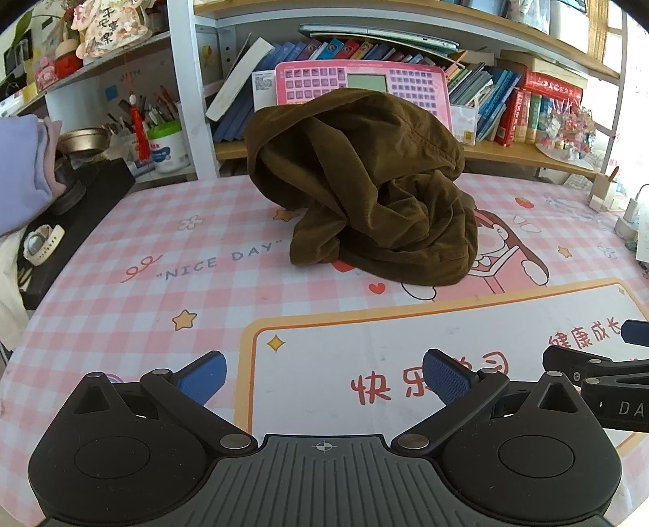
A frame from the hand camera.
Question: Check whether the distance from the camera to pixel (398, 54) exceeds 20 cm. Reply YES or NO.
Answer: YES

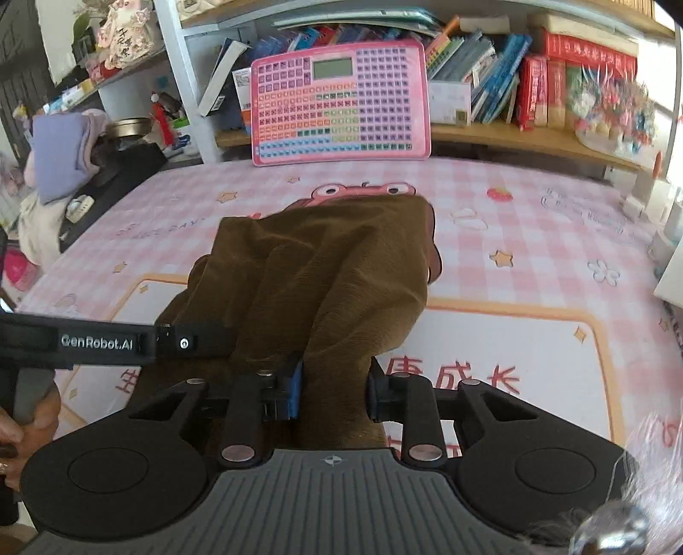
Question: Check whether the distance from the camera to pixel (584, 295) exceeds 50 cm. Reply YES or NO.
Answer: NO

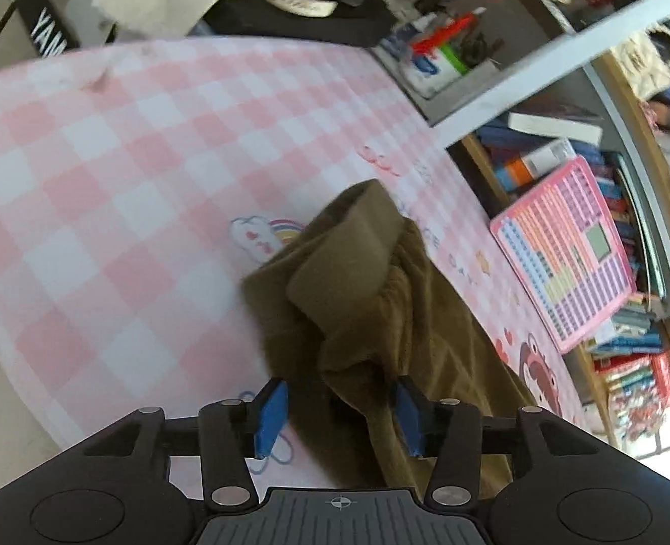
Question: Check whether the distance from the camera to pixel (571, 207) exceeds 41 cm. Reply YES or NO.
Answer: YES

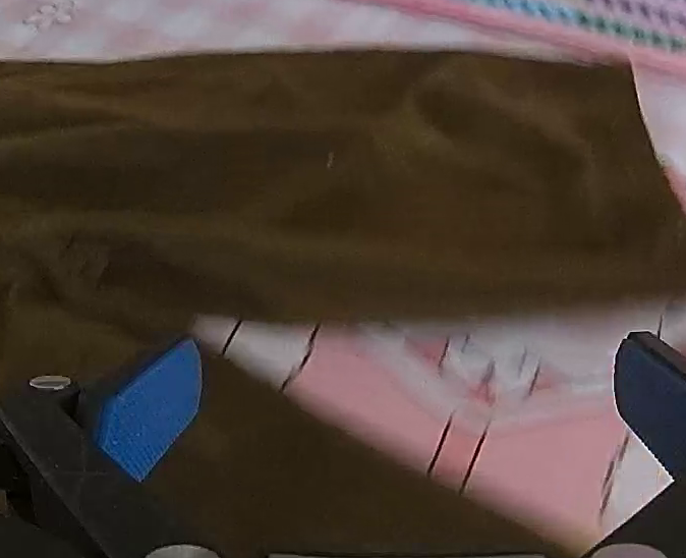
Question: Check whether the distance from the camera to pixel (350, 481) exceeds 40 cm. Reply YES or NO.
Answer: NO

